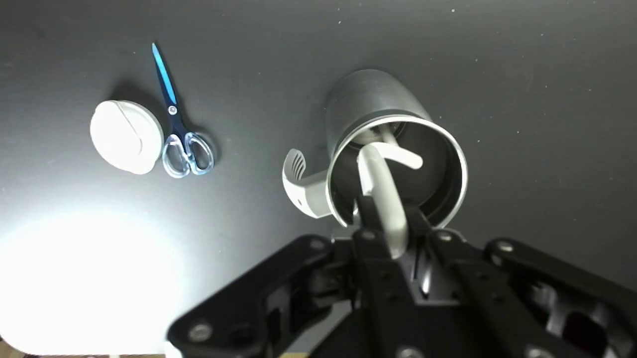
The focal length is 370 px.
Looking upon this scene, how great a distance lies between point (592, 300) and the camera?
0.097 meters

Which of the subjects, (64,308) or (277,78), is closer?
(277,78)

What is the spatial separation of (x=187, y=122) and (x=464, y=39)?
33.9 cm

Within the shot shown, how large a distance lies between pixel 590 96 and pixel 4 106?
2.331ft

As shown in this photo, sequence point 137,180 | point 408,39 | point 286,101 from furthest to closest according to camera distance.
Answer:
point 137,180 → point 286,101 → point 408,39

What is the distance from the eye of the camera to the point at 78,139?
0.472 metres

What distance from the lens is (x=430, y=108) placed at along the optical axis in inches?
17.11

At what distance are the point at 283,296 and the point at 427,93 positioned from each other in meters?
0.380

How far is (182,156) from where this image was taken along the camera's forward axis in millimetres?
467

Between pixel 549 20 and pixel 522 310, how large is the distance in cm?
42.0

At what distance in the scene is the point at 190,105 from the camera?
44.7cm

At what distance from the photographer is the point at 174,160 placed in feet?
1.550

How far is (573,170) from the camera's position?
1.495 ft

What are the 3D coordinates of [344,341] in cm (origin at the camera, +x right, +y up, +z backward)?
(0.5, -3.7, -8.3)

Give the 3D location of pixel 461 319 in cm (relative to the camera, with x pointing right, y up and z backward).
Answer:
(3.5, -3.5, -9.1)

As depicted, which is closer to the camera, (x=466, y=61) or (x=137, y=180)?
(x=466, y=61)

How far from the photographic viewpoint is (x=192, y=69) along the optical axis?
0.431 metres
